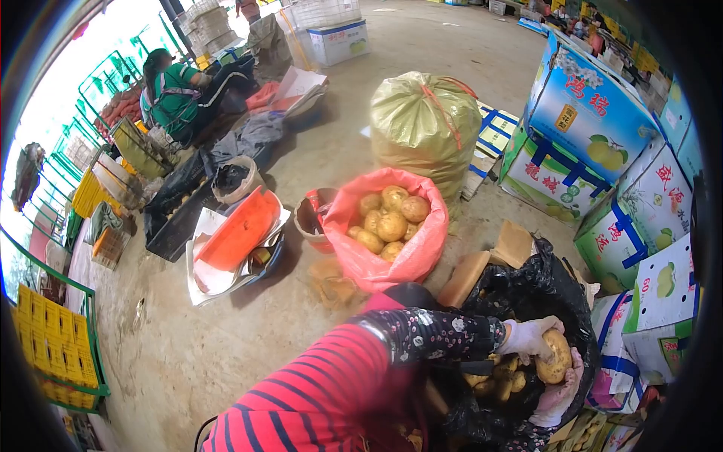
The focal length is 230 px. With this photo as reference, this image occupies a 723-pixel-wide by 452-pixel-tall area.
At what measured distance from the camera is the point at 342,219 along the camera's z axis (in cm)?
56.2

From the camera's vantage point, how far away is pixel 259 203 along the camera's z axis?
0.725m

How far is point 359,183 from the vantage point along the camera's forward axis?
577 millimetres

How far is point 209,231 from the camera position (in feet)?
2.732

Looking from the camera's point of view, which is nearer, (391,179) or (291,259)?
(391,179)

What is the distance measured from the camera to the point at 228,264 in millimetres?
666

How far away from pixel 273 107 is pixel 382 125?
103.4 cm

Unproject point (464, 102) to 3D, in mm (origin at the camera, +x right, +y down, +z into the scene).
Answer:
(258, -302, 447)

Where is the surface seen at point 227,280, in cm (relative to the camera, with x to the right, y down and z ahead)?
(-45.1, 17.9, 71.3)

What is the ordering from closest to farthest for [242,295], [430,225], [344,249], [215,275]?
[430,225] → [344,249] → [215,275] → [242,295]

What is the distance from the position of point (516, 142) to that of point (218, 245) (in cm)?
129.4

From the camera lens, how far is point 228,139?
1.144 meters

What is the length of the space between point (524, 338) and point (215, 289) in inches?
33.49

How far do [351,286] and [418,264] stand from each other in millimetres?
324

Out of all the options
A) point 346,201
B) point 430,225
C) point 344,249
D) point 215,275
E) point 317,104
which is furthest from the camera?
point 317,104

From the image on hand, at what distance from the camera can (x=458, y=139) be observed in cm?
46.8

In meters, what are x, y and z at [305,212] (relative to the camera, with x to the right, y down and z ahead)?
(-0.184, -0.060, 0.833)

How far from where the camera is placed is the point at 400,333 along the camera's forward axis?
11.56 inches

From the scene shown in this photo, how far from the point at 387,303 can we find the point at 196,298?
0.663 meters

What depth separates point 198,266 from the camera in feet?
2.336

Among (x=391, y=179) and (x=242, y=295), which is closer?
(x=391, y=179)

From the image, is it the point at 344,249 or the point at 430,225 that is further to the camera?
the point at 344,249

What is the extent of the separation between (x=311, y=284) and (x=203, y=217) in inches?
20.61
